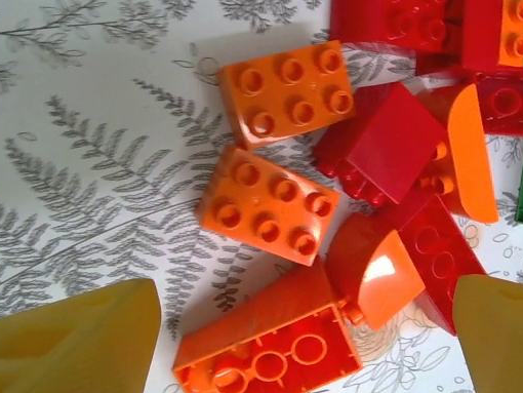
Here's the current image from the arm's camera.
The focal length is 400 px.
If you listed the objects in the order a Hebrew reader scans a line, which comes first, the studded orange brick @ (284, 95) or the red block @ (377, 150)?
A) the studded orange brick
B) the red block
B
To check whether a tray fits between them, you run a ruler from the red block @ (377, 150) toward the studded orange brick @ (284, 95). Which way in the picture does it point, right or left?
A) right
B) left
B
